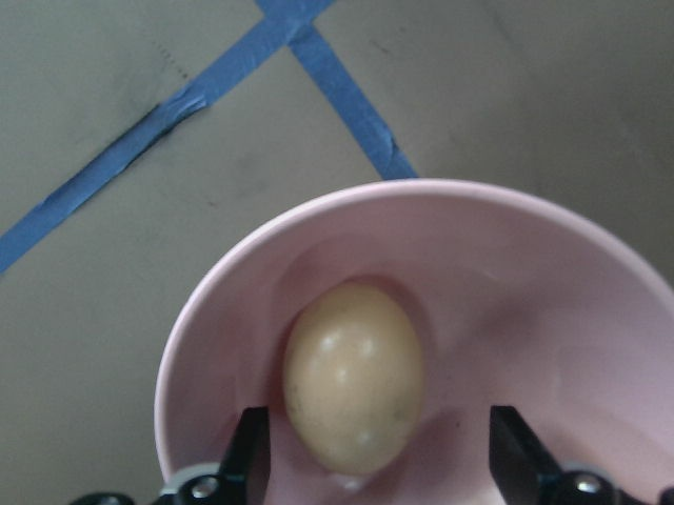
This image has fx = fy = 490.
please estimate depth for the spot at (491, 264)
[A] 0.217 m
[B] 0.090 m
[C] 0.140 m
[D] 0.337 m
[C] 0.140 m
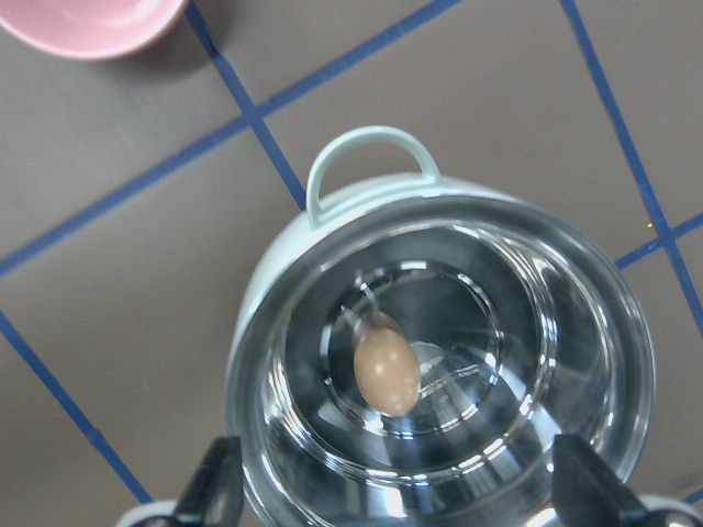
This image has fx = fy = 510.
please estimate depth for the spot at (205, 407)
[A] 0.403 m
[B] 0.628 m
[A] 0.403 m
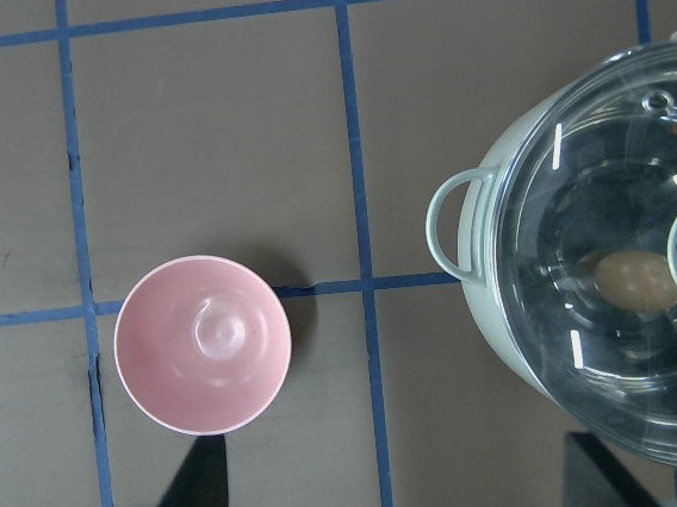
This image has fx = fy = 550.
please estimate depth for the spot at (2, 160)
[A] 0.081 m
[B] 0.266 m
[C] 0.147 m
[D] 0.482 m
[D] 0.482 m
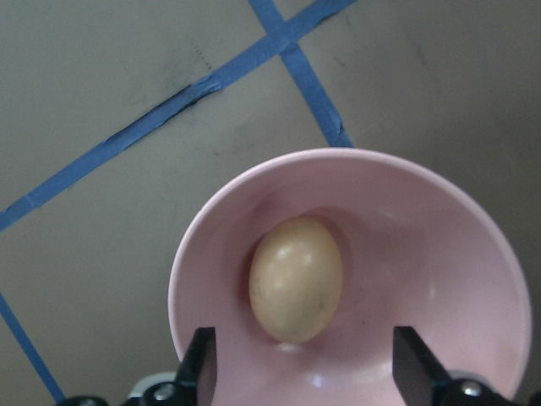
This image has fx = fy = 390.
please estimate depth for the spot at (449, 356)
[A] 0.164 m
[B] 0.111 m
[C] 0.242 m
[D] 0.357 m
[A] 0.164 m
